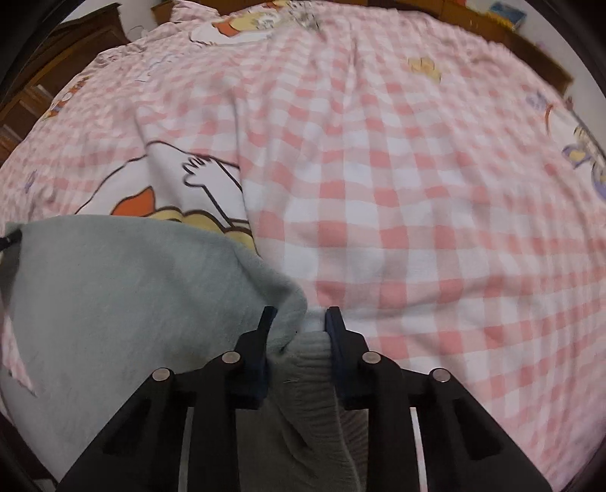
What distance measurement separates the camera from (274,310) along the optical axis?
112mm

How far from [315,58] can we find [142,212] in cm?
23.9

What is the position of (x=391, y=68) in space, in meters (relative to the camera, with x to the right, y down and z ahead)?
(0.103, -0.218, 0.194)

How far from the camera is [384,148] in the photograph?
0.160m

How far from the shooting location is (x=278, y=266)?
0.121m

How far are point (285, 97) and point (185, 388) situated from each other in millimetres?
209

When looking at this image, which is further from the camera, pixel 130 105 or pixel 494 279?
pixel 130 105

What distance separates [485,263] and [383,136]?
12.4 centimetres

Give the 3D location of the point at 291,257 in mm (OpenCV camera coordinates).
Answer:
(-6, 2, 124)

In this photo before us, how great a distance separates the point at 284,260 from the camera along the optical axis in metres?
0.122

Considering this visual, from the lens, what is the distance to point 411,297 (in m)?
0.122

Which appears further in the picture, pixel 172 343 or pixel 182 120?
pixel 182 120

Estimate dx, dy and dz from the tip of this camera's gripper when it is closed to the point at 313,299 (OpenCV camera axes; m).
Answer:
(0.004, -0.013, -0.009)

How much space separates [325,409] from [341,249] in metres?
0.084

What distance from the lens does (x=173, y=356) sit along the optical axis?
0.112m

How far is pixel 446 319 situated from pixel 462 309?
12mm

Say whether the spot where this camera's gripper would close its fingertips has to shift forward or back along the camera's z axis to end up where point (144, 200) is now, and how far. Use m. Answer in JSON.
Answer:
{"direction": "forward", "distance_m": 0.030}

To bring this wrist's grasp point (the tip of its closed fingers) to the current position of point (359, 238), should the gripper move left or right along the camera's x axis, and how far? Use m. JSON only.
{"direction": "right", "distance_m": 0.031}

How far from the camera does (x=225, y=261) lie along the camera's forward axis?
5.01 inches

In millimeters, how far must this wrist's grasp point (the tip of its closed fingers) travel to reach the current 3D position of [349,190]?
84

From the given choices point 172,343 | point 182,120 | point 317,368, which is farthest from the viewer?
point 182,120

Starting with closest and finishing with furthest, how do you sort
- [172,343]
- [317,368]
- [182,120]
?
[317,368] < [172,343] < [182,120]

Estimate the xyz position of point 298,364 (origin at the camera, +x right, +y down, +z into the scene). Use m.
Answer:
(-0.002, 0.048, 0.093)

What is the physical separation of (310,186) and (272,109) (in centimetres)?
7.9

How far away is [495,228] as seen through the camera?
12.5cm

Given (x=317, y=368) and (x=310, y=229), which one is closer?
(x=317, y=368)

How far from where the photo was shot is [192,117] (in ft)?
0.526
